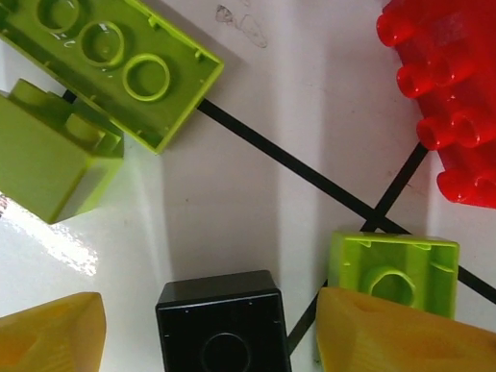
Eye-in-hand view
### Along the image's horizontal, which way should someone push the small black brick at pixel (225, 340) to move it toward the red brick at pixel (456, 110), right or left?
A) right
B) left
A)

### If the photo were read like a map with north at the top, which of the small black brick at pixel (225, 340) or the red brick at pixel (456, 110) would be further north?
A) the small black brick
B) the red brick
B)

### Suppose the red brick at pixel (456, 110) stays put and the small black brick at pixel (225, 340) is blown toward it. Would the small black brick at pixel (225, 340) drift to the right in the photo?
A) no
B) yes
B)

